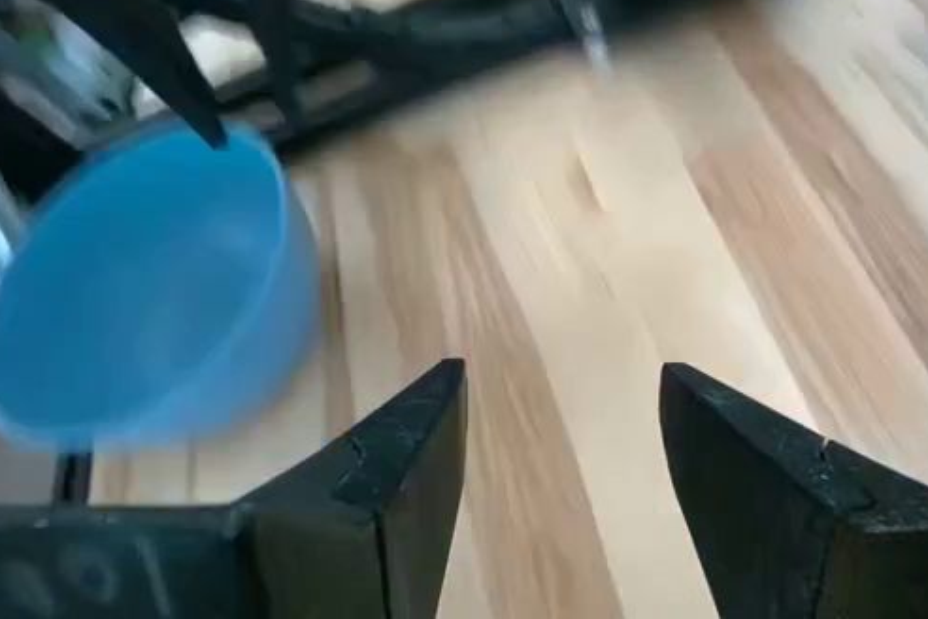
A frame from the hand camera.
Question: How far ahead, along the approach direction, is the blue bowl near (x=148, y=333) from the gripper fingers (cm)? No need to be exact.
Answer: approximately 20 cm

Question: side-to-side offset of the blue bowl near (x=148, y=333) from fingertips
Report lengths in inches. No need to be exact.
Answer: 8 in left

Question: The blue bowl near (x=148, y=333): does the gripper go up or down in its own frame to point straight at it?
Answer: down

